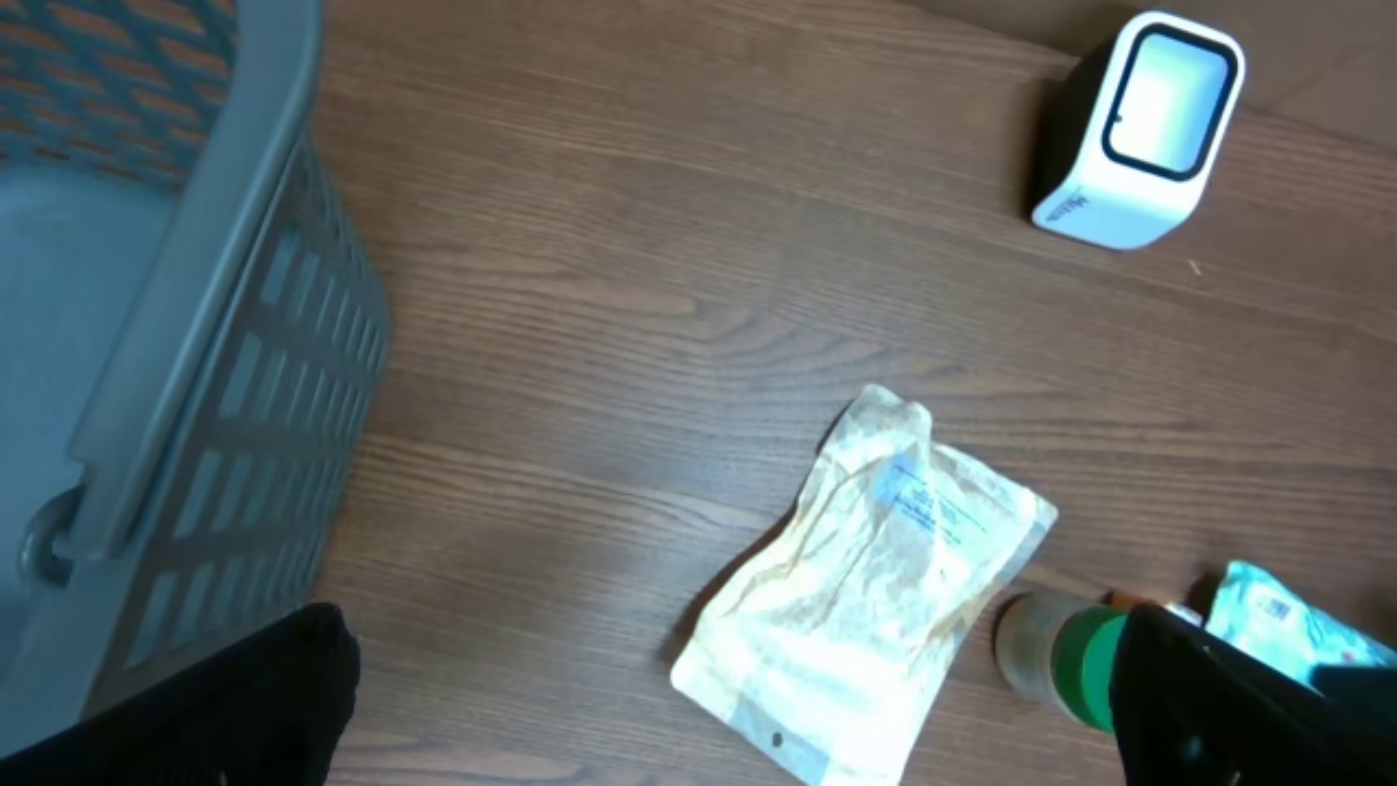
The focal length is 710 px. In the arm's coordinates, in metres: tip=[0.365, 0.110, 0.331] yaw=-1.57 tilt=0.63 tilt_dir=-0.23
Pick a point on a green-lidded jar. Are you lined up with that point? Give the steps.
Green-lidded jar: pixel (1040, 651)
Spot straight below the gripper: (603, 539)
Error right in the picture ≈ 0.246 m
Error up in the picture ≈ -0.060 m
Picture right, in the arm's axes = (cos(yaw), sin(yaw)) = (cos(-1.57), sin(-1.57)) = (0.001, -1.000)
Picture up, in the arm's axes = (-sin(yaw), cos(yaw)) = (1.000, 0.001)
Move = error right · picture right + error up · picture up = 0.246 · (0.001, -1.000) + (-0.060) · (1.000, 0.001) = (-0.060, -0.246) m
Goal = tip + move = (0.365, 0.110) + (-0.060, -0.246) = (0.305, -0.136) m
Distance to move = √((-0.060)² + (-0.246)²) = 0.253 m
Lined up (within 0.02 m)? 0.253 ≥ 0.02, so no
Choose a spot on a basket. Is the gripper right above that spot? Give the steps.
Basket: pixel (197, 304)
Spot straight below the gripper: (603, 539)
Error right in the picture ≈ -0.102 m
Error up in the picture ≈ 0.061 m
Picture right, in the arm's axes = (cos(yaw), sin(yaw)) = (cos(-1.57), sin(-1.57)) = (0.001, -1.000)
Picture up, in the arm's axes = (-sin(yaw), cos(yaw)) = (1.000, 0.001)
Move = error right · picture right + error up · picture up = -0.102 · (0.001, -1.000) + 0.061 · (1.000, 0.001) = (0.061, 0.102) m
Goal = tip + move = (0.365, 0.110) + (0.061, 0.102) = (0.426, 0.212) m
Distance to move = √(0.061² + 0.102²) = 0.119 m
Lined up (within 0.02 m)? 0.119 ≥ 0.02, so no
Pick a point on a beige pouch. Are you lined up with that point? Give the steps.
Beige pouch: pixel (832, 629)
Spot straight below the gripper: (603, 539)
Error right in the picture ≈ 0.133 m
Error up in the picture ≈ -0.051 m
Picture right, in the arm's axes = (cos(yaw), sin(yaw)) = (cos(-1.57), sin(-1.57)) = (0.001, -1.000)
Picture up, in the arm's axes = (-sin(yaw), cos(yaw)) = (1.000, 0.001)
Move = error right · picture right + error up · picture up = 0.133 · (0.001, -1.000) + (-0.051) · (1.000, 0.001) = (-0.051, -0.133) m
Goal = tip + move = (0.365, 0.110) + (-0.051, -0.133) = (0.314, -0.023) m
Distance to move = √((-0.051)² + (-0.133)²) = 0.142 m
Lined up (within 0.02 m)? 0.142 ≥ 0.02, so no
